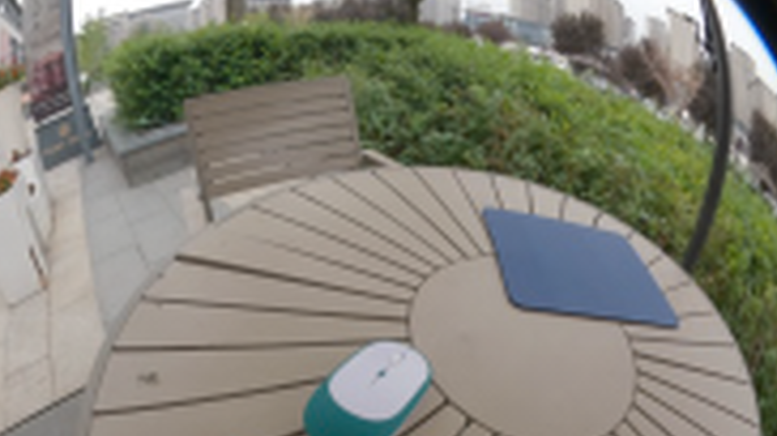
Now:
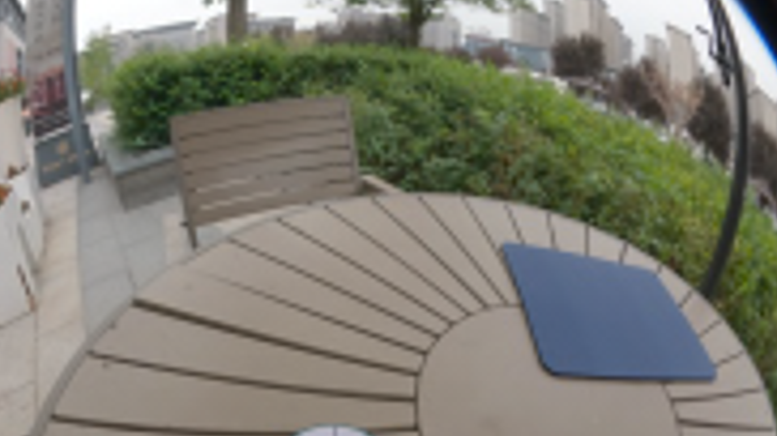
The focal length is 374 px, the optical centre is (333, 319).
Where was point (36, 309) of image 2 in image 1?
[47, 287]
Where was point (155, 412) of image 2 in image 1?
[206, 335]
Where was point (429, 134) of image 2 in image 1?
[427, 109]
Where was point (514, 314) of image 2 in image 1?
[489, 261]
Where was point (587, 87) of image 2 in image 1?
[587, 64]
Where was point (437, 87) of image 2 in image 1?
[435, 64]
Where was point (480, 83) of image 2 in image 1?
[477, 60]
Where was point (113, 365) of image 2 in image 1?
[165, 305]
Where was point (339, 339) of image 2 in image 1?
[348, 279]
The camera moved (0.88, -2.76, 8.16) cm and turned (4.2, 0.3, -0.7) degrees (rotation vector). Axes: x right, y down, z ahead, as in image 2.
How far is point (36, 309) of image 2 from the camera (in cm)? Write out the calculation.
In image 1: (47, 287)
Lens distortion: too large to triangulate
Depth ≈ 153.0 cm
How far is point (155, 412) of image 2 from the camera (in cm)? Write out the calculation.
In image 1: (206, 335)
Lens distortion: too large to triangulate
Depth ≈ 22.9 cm
